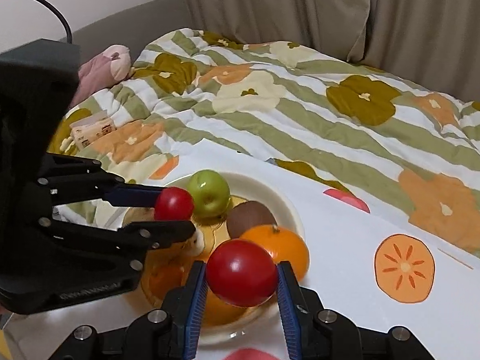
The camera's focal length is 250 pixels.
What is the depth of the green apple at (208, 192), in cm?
26.6
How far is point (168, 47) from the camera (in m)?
0.98
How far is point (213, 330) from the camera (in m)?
0.19
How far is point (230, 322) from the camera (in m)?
0.20
